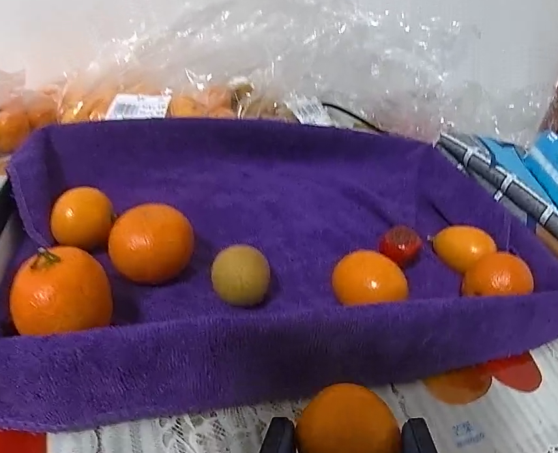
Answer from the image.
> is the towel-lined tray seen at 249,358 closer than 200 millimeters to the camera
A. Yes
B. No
A. Yes
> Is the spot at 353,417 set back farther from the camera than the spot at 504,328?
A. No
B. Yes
A. No
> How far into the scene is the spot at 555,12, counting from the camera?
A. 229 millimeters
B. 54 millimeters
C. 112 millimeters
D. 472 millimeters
D. 472 millimeters
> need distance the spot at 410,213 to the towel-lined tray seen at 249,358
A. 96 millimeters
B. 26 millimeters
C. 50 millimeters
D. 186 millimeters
D. 186 millimeters
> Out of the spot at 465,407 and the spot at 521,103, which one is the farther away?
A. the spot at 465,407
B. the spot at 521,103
B. the spot at 521,103
